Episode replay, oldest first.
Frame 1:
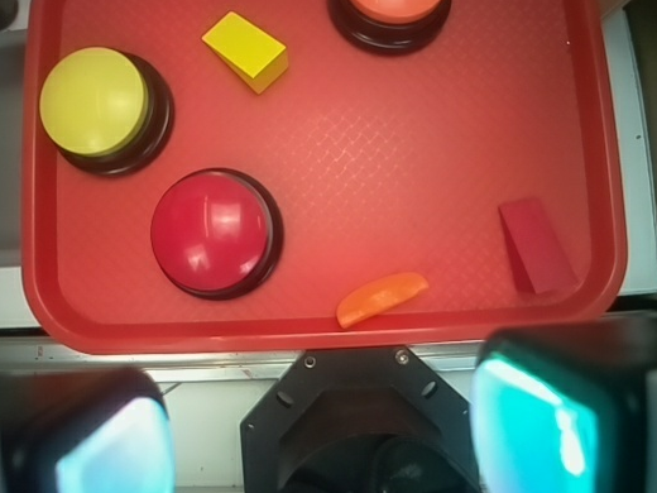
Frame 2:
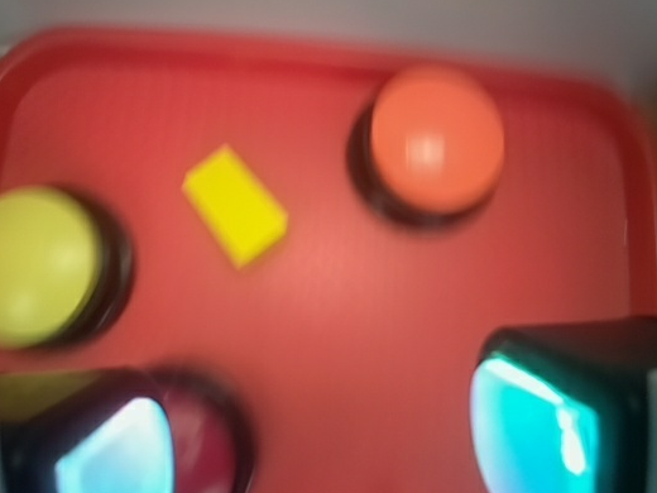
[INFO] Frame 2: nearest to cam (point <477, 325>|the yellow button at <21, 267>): yellow button at <21, 267>
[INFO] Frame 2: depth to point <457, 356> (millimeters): 234
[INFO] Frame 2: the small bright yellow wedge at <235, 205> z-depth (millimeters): 225
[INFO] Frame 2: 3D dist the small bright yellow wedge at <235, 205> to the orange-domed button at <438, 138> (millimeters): 112
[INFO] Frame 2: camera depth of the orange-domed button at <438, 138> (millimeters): 213
